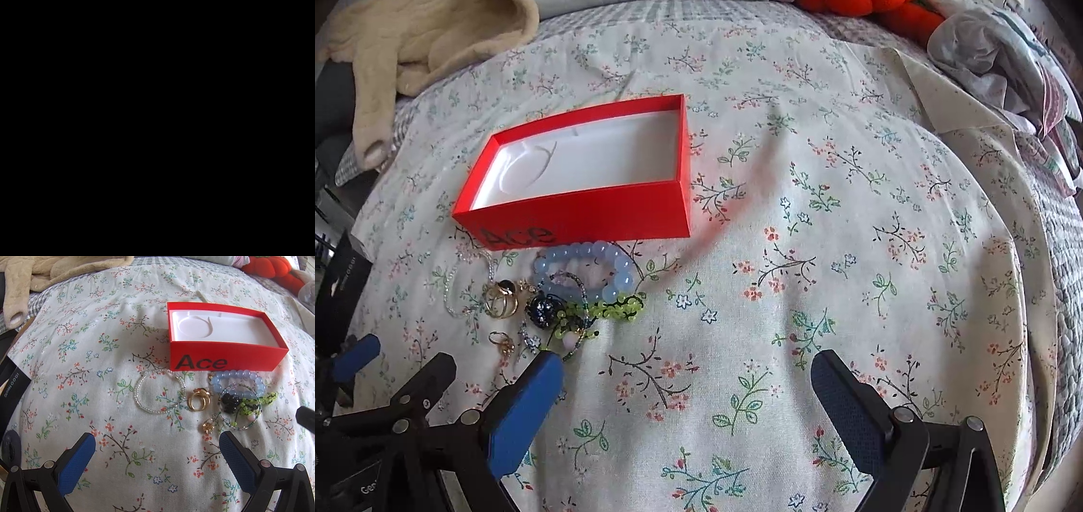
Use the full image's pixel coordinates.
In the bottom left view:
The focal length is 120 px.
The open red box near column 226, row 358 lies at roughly 0.179 metres from the camera.
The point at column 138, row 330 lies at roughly 0.245 metres from the camera.
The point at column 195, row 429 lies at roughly 0.164 metres from the camera.
